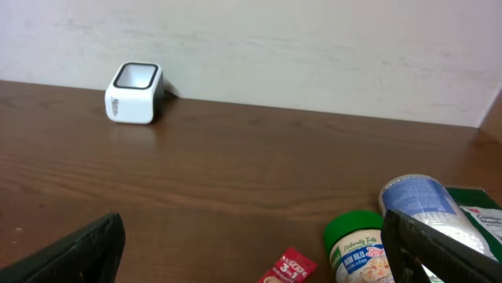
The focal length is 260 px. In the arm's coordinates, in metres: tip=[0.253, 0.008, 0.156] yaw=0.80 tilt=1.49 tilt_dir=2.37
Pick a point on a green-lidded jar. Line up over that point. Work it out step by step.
Green-lidded jar: pixel (353, 239)
Where the gripper would land: below the image
Error right in the image ≈ 0.100 m
Error up in the image ≈ 0.090 m
Image right, in the arm's axes = (cos(yaw), sin(yaw)) = (cos(0.80), sin(0.80)) = (0.697, 0.717)
Image up, in the arm's axes = (-sin(yaw), cos(yaw)) = (-0.717, 0.697)
Move = error right × image right + error up × image up = 0.100 × (0.697, 0.717) + 0.090 × (-0.717, 0.697) = (0.005, 0.134) m
Goal = tip + move = (0.253, 0.008) + (0.005, 0.134) = (0.258, 0.142) m
Length of the move = √(0.005² + 0.134²) = 0.134 m
Lined up already (within 0.02 m)? 0.134 ≥ 0.02, so no
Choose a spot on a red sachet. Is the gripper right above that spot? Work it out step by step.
Red sachet: pixel (293, 267)
Where the gripper would land: below the image
Error right in the image ≈ 0.054 m
Error up in the image ≈ 0.096 m
Image right, in the arm's axes = (cos(yaw), sin(yaw)) = (cos(0.80), sin(0.80)) = (0.697, 0.717)
Image up, in the arm's axes = (-sin(yaw), cos(yaw)) = (-0.717, 0.697)
Move = error right × image right + error up × image up = 0.054 × (0.697, 0.717) + 0.096 × (-0.717, 0.697) = (-0.031, 0.106) m
Goal = tip + move = (0.253, 0.008) + (-0.031, 0.106) = (0.222, 0.114) m
Length of the move = √((-0.031)² + 0.106²) = 0.110 m
Lined up (within 0.02 m)? 0.110 ≥ 0.02, so no
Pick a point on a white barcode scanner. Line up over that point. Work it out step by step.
White barcode scanner: pixel (135, 90)
Where the gripper would land: below the image
Error right in the image ≈ -0.205 m
Error up in the image ≈ 0.381 m
Image right, in the arm's axes = (cos(yaw), sin(yaw)) = (cos(0.80), sin(0.80)) = (0.697, 0.717)
Image up, in the arm's axes = (-sin(yaw), cos(yaw)) = (-0.717, 0.697)
Move = error right × image right + error up × image up = -0.205 × (0.697, 0.717) + 0.381 × (-0.717, 0.697) = (-0.416, 0.119) m
Goal = tip + move = (0.253, 0.008) + (-0.416, 0.119) = (-0.163, 0.127) m
Length of the move = √((-0.416)² + 0.119²) = 0.433 m
Lined up already (within 0.02 m)? 0.433 ≥ 0.02, so no
